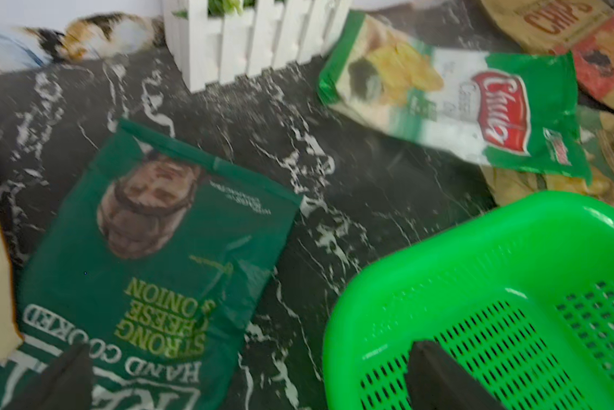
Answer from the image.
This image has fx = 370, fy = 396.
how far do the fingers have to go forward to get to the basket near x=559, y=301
Around 15.9 centimetres

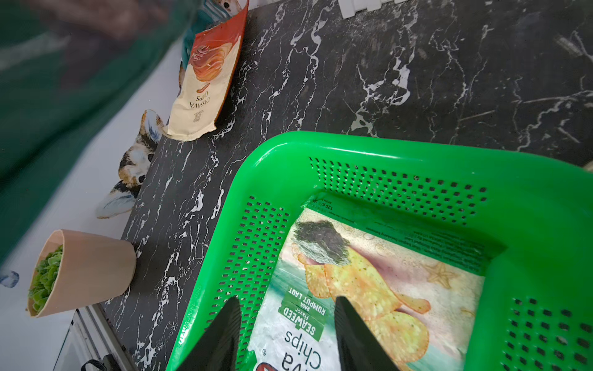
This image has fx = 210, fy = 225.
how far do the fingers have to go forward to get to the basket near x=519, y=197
Around 4.4 centimetres

